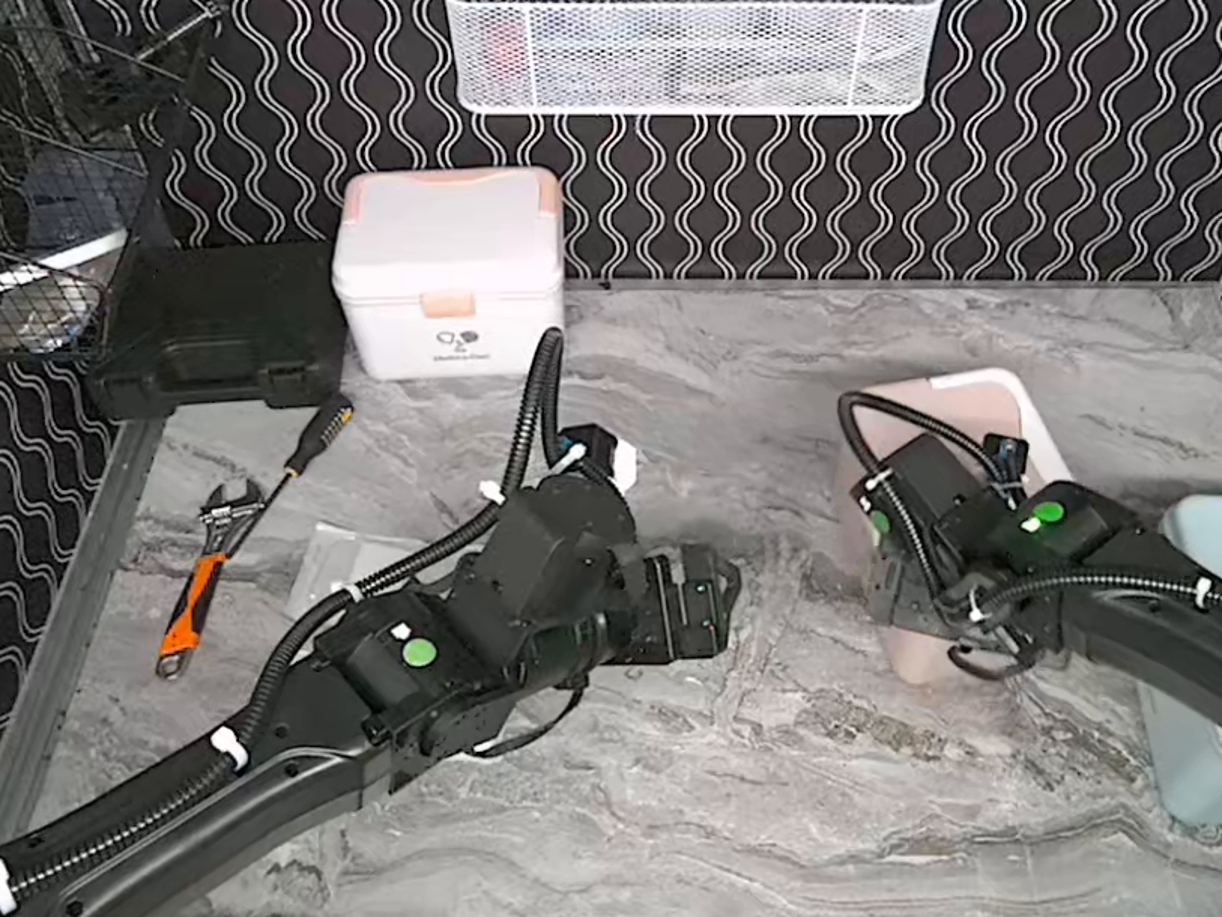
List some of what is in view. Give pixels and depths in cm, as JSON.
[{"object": "black plastic tool case", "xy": [179, 334], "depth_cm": 110.6}]
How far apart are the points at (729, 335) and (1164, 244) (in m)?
0.492
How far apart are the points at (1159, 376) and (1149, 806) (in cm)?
46.9
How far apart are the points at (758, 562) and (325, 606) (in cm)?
52.1
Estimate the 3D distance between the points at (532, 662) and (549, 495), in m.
0.090
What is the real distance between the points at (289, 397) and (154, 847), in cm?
69.7
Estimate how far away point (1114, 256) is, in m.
1.235
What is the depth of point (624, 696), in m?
0.937
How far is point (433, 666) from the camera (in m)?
0.534
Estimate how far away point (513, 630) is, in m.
0.561
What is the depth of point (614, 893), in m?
0.839
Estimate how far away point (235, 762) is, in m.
0.475
